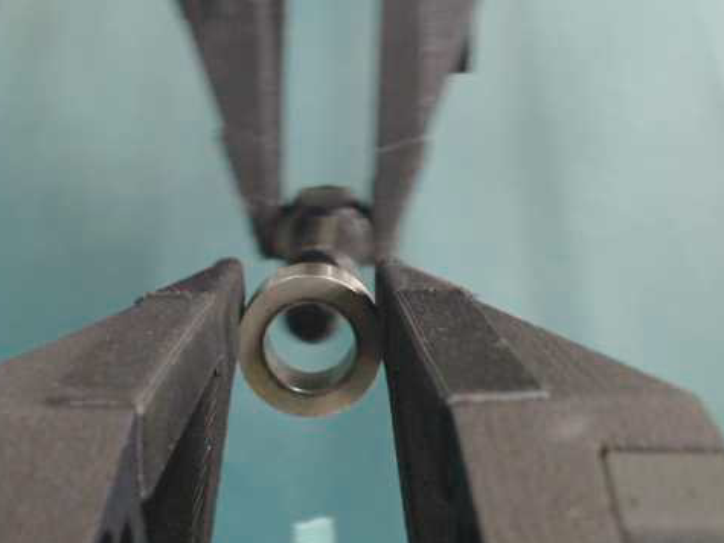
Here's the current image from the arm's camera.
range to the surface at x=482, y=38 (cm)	40
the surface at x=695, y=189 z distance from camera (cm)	36
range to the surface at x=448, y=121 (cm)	37
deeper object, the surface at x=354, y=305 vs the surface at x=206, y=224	surface at x=206, y=224
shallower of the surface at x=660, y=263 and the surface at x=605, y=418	surface at x=605, y=418
